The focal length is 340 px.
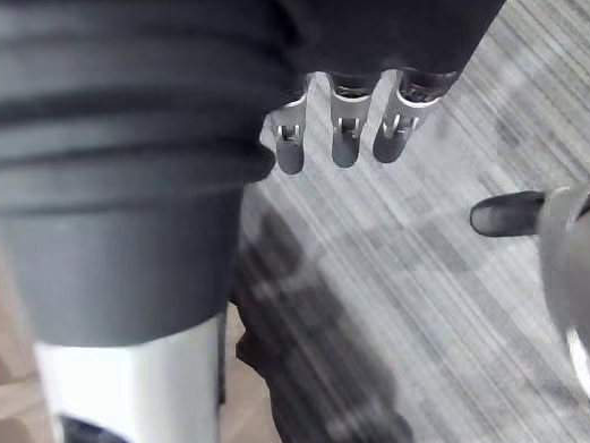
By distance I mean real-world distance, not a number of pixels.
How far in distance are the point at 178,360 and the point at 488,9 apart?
0.374 feet

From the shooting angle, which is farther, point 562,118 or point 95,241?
point 562,118

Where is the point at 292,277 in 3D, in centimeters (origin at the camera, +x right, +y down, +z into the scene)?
(-0.4, 11.1, 67.7)

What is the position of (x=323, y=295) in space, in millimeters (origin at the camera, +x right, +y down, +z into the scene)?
(55, 141, 650)

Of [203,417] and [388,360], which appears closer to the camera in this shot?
[203,417]

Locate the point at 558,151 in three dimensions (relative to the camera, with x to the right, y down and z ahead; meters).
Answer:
(0.416, -0.111, 0.526)

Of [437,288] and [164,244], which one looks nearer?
[164,244]

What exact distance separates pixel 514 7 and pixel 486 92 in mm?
147

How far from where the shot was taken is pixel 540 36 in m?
0.544

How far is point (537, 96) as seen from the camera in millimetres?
541

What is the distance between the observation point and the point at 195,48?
4.8 cm

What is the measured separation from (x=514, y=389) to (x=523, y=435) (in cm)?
7.4

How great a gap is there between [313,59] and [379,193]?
1.810ft

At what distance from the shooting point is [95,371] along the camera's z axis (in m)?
0.055

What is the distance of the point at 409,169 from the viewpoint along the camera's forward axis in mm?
603

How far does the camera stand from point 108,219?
0.050 m

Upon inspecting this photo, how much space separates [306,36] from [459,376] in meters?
0.633

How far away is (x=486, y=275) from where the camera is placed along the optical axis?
0.551 metres

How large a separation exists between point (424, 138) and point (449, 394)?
1.450ft

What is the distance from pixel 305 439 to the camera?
0.651 meters

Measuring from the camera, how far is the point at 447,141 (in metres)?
0.583
